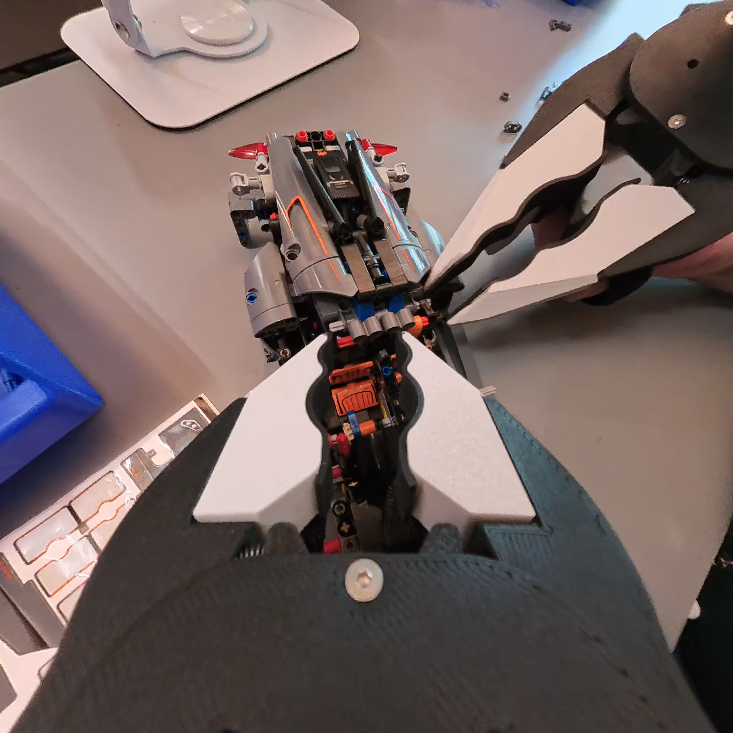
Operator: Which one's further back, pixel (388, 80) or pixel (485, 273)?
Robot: I think pixel (388, 80).
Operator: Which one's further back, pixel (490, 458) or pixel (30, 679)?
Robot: I think pixel (30, 679).
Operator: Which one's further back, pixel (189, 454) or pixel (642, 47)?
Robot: I think pixel (642, 47).
